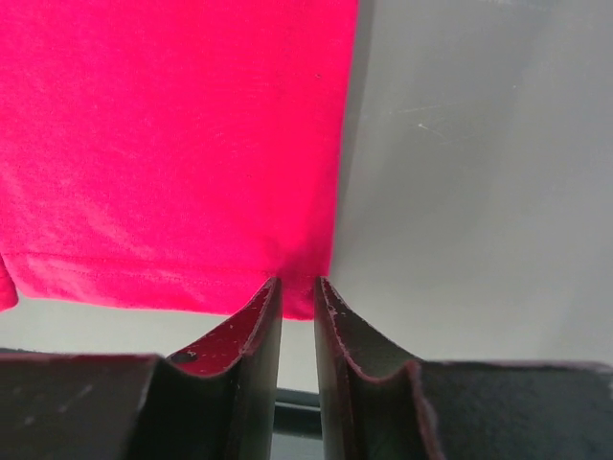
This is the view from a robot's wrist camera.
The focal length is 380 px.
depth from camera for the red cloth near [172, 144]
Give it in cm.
Somewhere near 12.7 cm.
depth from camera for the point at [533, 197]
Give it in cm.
Somewhere near 13.0 cm.
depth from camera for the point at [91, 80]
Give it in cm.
Somewhere near 11.7 cm.
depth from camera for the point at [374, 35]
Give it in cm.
Somewhere near 10.7 cm.
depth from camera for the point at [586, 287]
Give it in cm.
Somewhere near 14.9 cm.
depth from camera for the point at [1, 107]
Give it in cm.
Somewhere near 12.3 cm.
